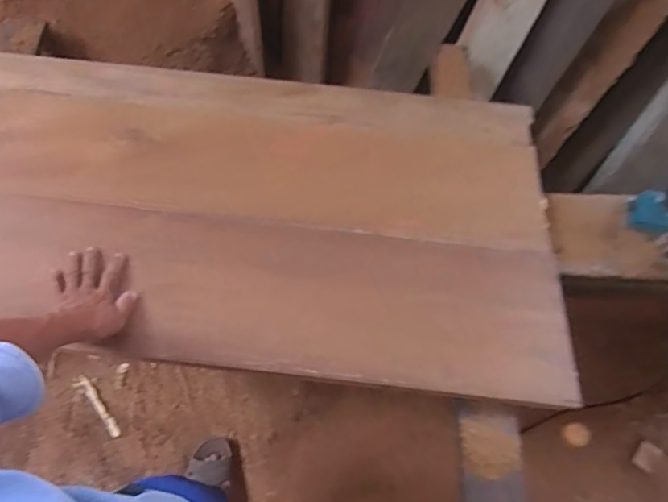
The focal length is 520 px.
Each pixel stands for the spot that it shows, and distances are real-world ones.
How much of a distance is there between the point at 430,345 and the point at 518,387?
13.6cm

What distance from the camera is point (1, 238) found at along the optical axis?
2.565 feet

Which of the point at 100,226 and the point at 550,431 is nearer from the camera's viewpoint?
the point at 100,226

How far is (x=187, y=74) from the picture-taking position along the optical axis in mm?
1030

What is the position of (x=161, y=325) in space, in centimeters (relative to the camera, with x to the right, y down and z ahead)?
(-26.0, 11.1, 75.0)

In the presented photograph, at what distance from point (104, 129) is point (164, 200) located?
18.9 centimetres

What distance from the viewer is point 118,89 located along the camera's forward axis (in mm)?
982

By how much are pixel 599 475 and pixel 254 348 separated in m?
1.124

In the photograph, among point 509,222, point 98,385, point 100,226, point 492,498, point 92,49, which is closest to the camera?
point 492,498

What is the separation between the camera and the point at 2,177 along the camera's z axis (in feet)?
2.776

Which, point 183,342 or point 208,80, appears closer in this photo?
point 183,342

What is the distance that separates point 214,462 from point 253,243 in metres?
0.733

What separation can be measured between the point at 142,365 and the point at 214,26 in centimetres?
91.8

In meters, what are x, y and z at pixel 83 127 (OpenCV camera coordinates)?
(-0.468, -0.229, 0.919)

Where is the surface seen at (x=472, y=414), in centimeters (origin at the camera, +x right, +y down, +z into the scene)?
(20.1, 24.1, 78.5)

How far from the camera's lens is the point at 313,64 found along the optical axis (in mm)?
1427

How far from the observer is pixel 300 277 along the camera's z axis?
0.819 m

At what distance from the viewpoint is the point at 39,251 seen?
77.8 cm

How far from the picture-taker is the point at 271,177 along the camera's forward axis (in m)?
0.919

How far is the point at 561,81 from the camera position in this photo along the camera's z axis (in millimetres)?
1326

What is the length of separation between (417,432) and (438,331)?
688mm

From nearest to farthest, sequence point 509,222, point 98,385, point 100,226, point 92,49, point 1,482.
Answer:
point 1,482 → point 100,226 → point 509,222 → point 92,49 → point 98,385

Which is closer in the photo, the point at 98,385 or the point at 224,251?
the point at 224,251
